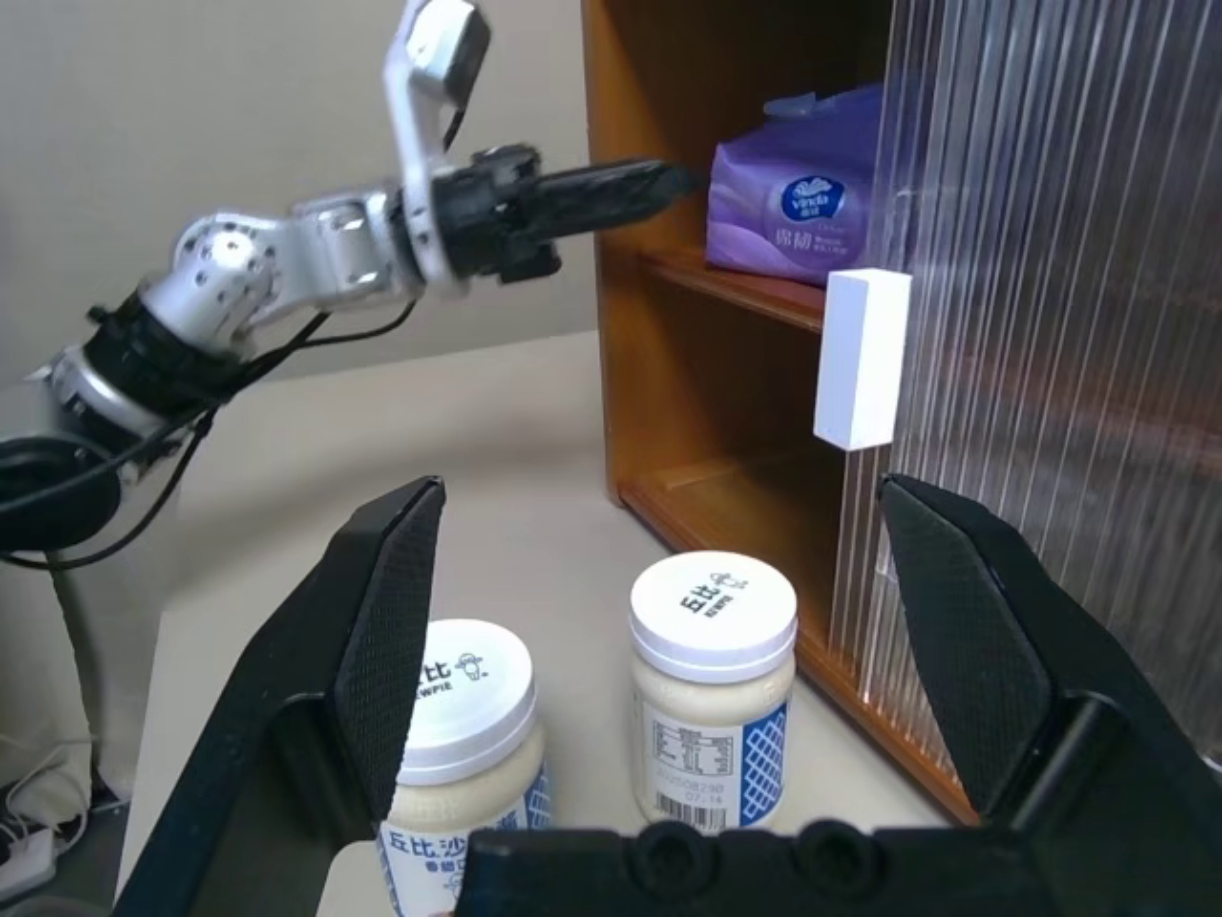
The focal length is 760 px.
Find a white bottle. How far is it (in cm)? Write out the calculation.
Position in the image: (715, 612)
Edges: (634, 692), (791, 692)
Span in the image = 791 - 634 = 157 px
Physical span ~ 4.7 cm
Distance = focal length * physical span / span in the image = 760 * 4.7 / 157 = 22.8 cm
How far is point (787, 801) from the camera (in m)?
0.259
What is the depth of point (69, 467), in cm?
32.3
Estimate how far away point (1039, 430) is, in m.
0.191
